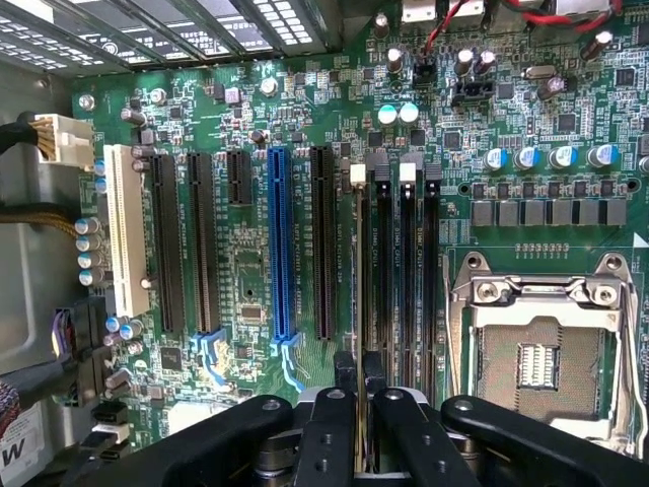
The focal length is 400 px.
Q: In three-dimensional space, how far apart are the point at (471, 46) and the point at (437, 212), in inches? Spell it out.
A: Three inches
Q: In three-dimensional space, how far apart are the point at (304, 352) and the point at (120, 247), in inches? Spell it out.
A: Four inches
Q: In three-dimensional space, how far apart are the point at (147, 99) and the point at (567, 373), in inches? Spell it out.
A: Nine inches
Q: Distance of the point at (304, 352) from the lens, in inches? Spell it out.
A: Eight inches
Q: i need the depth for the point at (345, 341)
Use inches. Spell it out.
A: Eight inches
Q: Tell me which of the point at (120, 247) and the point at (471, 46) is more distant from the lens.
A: The point at (120, 247)
